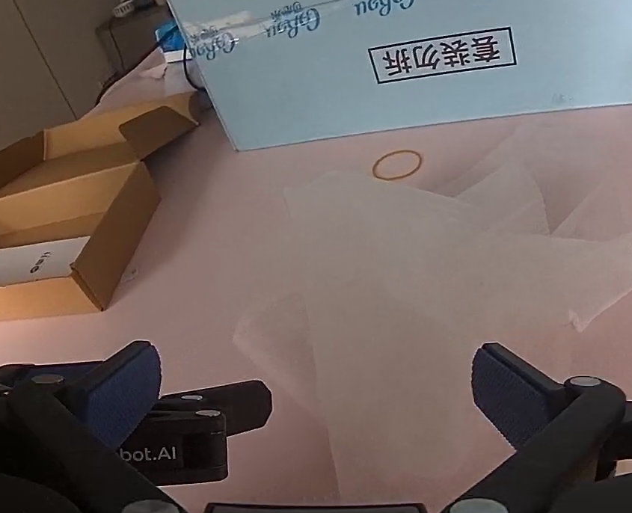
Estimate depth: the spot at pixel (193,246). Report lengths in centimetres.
approx. 48.7 centimetres

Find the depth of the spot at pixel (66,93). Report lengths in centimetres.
approx. 211.8 centimetres

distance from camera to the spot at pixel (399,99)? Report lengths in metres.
approx. 0.501 metres

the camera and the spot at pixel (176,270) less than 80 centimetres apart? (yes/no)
yes

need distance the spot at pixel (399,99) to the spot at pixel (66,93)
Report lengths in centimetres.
approx. 204.1 centimetres

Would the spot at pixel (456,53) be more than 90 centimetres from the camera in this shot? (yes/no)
no

